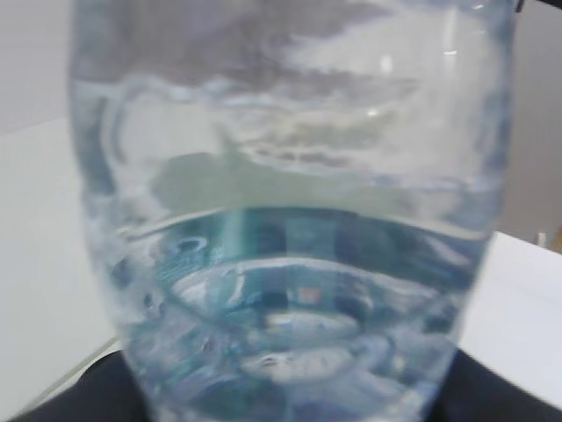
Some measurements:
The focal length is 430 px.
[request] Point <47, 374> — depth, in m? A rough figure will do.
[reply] 0.47 m
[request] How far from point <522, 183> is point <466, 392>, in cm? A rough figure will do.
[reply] 183 cm
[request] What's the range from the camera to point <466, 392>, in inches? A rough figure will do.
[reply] 3 in
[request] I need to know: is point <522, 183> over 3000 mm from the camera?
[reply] no
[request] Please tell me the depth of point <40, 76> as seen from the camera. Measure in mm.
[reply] 940 mm
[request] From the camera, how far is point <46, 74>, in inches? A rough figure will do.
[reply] 37 in
